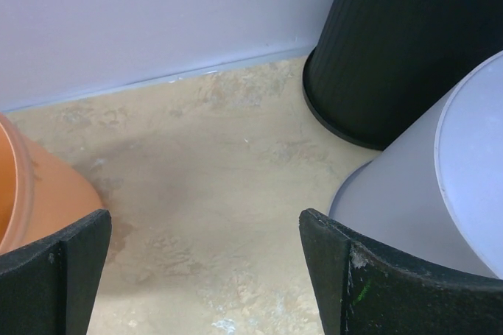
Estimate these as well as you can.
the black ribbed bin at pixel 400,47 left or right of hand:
right
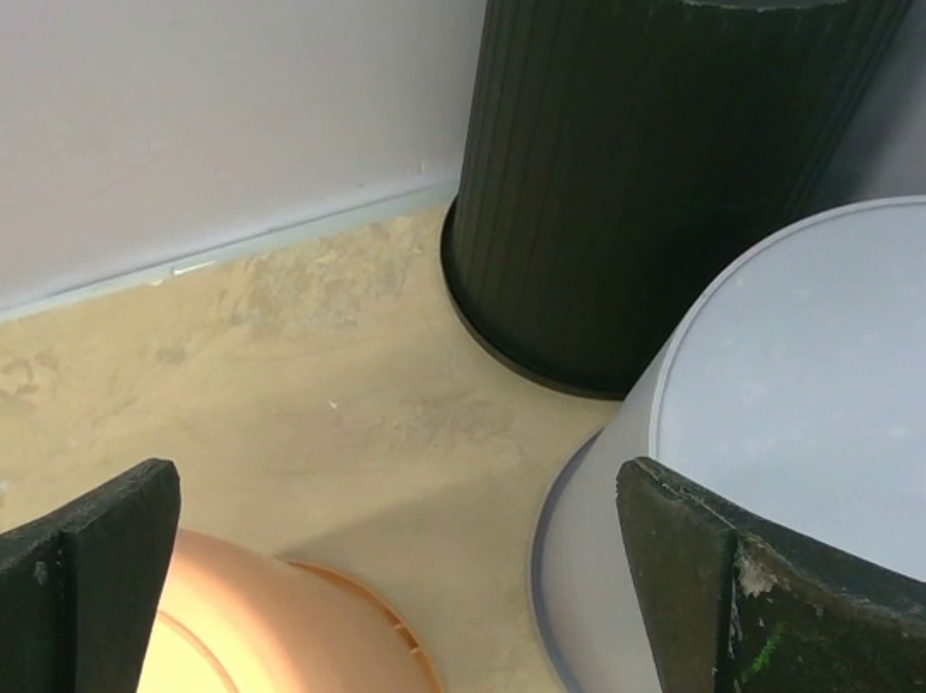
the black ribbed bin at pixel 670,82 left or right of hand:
right
